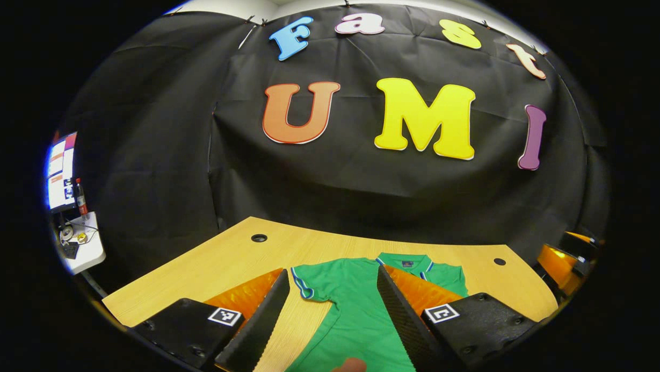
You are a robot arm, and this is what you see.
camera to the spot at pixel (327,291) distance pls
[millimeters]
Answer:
297
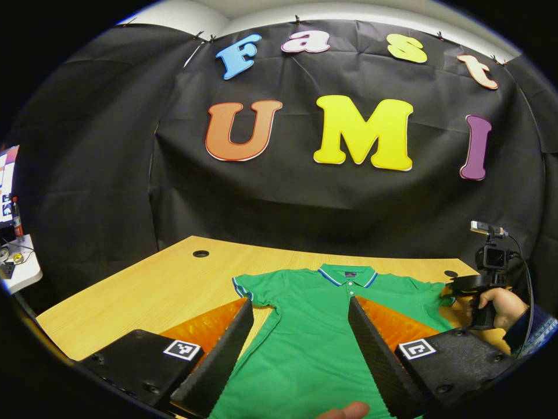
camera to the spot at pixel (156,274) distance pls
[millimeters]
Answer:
410
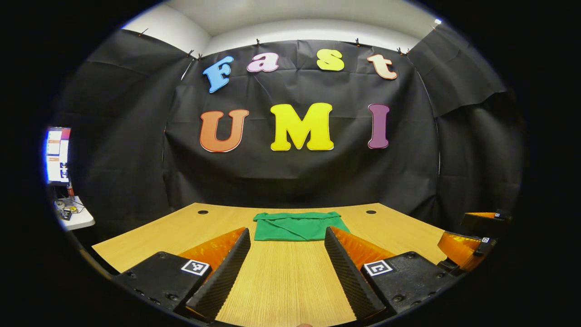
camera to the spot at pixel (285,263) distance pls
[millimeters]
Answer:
286
